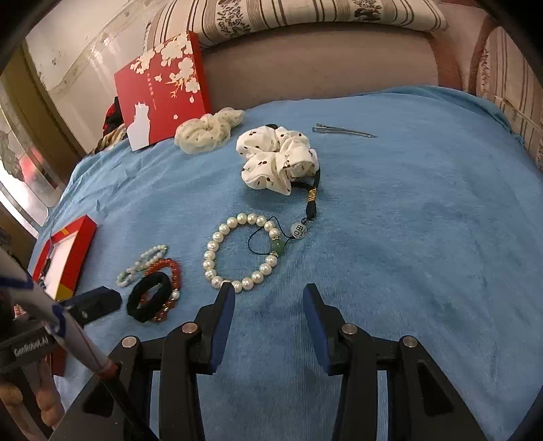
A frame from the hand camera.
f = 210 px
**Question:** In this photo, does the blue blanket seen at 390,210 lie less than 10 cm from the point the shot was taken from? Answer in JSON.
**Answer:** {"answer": false}

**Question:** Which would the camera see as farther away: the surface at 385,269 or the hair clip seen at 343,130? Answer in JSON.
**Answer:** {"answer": "hair clip seen at 343,130"}

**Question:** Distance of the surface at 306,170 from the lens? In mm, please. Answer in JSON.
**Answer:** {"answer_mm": 176}

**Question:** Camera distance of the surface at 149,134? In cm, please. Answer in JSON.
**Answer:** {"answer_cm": 39.4}

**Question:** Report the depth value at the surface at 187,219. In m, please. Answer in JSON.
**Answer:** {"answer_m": 0.214}

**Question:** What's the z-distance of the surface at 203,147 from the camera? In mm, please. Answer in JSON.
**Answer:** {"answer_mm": 297}

